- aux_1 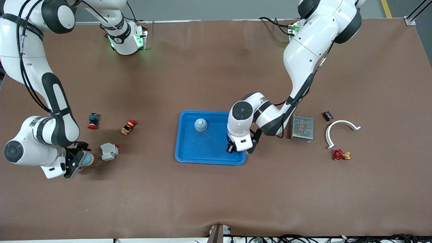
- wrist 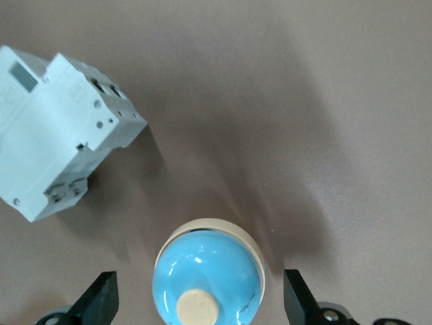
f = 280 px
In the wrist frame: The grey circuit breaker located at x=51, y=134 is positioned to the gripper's left.
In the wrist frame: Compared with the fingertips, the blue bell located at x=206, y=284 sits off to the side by 0.5 cm to the right.
